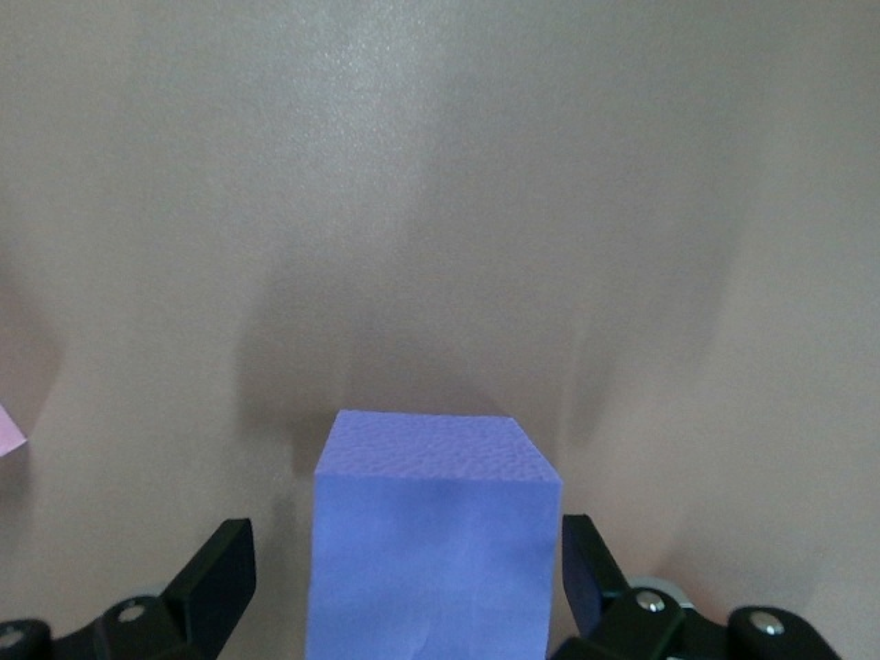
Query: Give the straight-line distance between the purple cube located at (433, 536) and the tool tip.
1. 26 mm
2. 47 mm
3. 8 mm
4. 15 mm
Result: 2.
